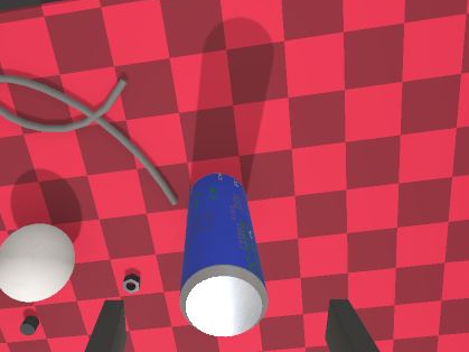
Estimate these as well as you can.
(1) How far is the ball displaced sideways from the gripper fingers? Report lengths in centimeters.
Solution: Left by 14.5 cm
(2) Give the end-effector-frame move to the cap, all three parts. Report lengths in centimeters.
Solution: Left by 18.8 cm, down by 20.0 cm, forward by 19.9 cm
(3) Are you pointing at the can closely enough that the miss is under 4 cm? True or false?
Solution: True
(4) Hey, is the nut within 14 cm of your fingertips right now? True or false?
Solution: False
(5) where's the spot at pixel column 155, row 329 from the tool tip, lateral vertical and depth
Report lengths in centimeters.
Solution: Left by 5.7 cm, down by 21.3 cm, forward by 20.8 cm
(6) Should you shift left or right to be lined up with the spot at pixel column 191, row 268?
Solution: Left
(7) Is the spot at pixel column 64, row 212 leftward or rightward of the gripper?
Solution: Left
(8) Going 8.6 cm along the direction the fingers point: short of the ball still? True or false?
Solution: True
